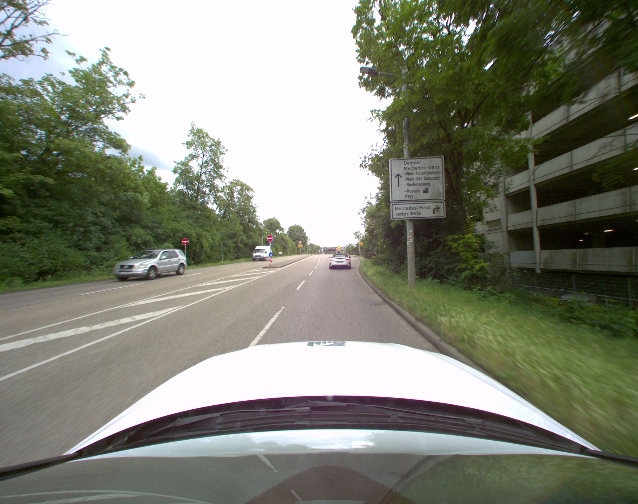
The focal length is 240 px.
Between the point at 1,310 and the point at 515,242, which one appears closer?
the point at 1,310

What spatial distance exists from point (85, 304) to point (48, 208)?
32.9 feet

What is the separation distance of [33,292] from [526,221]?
2710 cm

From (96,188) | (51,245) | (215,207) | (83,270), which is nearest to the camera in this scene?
(51,245)

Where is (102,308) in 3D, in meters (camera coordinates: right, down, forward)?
(-5.95, 1.55, 6.43)

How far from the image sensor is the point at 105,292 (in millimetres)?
8807

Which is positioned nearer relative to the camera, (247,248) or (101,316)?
(101,316)

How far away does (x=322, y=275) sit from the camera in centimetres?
1403

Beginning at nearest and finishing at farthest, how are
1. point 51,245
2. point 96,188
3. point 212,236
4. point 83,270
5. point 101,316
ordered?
point 101,316, point 51,245, point 83,270, point 96,188, point 212,236

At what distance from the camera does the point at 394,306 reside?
6.08m

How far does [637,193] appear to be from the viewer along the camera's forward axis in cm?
1109

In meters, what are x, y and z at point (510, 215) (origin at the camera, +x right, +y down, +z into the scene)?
(14.58, -2.69, 18.61)

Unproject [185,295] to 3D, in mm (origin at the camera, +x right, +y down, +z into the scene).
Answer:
(-4713, 1528, 8173)

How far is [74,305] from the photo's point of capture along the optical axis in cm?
679

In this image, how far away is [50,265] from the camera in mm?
11911

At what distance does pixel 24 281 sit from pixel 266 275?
35.0 ft

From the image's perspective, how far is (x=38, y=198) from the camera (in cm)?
1235

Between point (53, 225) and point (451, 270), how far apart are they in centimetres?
2026

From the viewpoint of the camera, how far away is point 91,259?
48.4 feet

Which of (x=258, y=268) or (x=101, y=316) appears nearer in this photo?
(x=101, y=316)

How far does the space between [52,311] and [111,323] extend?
2.51 m

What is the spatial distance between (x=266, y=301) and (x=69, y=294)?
7.44 m

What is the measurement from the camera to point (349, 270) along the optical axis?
1688cm
